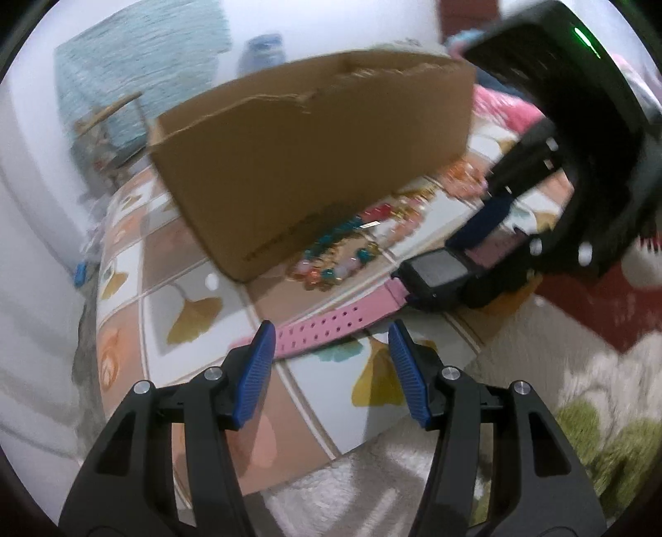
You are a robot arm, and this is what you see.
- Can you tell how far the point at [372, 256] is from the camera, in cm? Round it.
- 17 cm
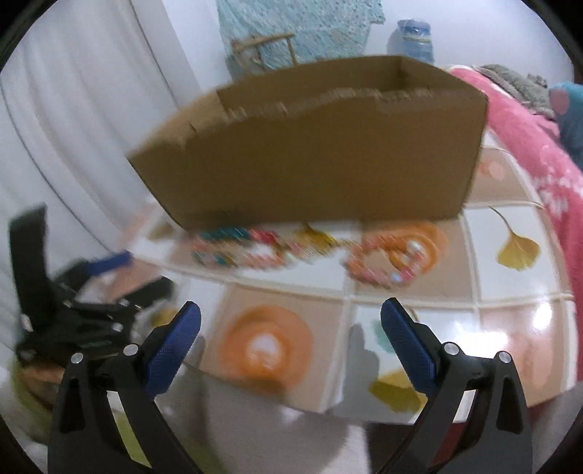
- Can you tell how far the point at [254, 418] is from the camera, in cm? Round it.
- 12 cm
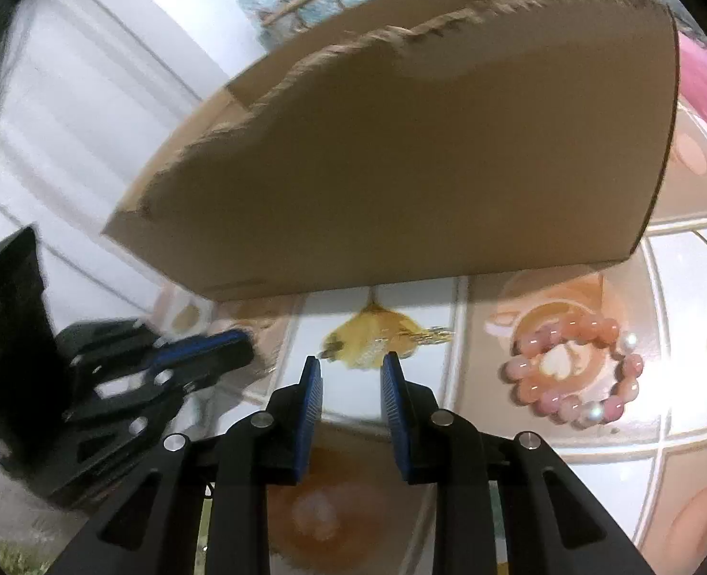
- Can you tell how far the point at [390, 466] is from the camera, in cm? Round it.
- 10 cm
